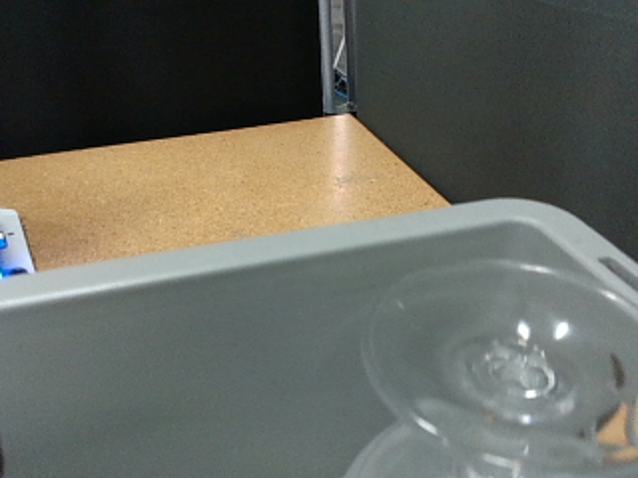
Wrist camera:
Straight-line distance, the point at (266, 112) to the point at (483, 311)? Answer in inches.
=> It comes to 27.6 in.
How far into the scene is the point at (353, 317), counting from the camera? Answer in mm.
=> Around 216 mm.
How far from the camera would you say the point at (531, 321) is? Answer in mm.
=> Somewhere near 140 mm.
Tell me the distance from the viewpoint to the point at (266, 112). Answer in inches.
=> That's 31.8 in.
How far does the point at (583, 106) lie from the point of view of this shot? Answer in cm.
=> About 39.6 cm from the camera.
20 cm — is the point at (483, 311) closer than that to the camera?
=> yes
